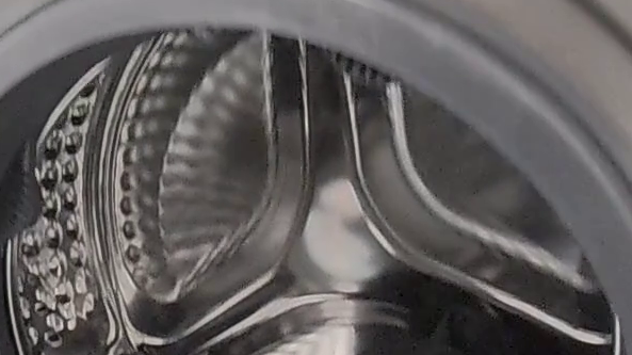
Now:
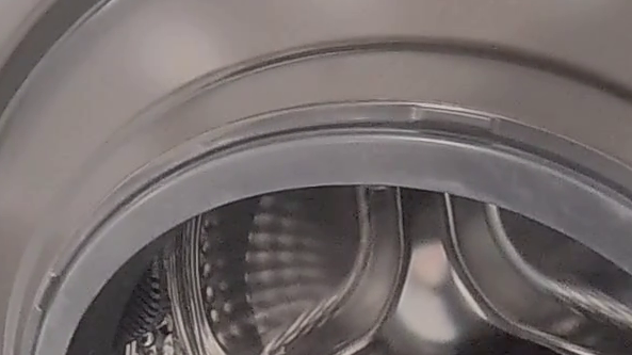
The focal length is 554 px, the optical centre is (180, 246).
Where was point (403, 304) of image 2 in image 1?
[309, 235]
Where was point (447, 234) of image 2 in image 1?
[353, 167]
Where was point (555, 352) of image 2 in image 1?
[467, 291]
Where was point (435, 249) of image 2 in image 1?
[345, 186]
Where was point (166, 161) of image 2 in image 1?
[7, 28]
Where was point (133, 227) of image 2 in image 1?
out of view
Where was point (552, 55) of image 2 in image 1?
out of view
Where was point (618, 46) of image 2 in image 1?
out of view
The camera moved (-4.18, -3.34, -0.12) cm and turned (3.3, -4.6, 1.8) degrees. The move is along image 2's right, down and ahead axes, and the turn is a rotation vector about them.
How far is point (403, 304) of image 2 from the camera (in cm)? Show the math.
In image 1: (309, 235)
Lens distortion: too large to triangulate
Estimated depth ≈ 43.0 cm
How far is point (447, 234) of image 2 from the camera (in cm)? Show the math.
In image 1: (353, 167)
Lens distortion: too large to triangulate
Estimated depth ≈ 39.5 cm
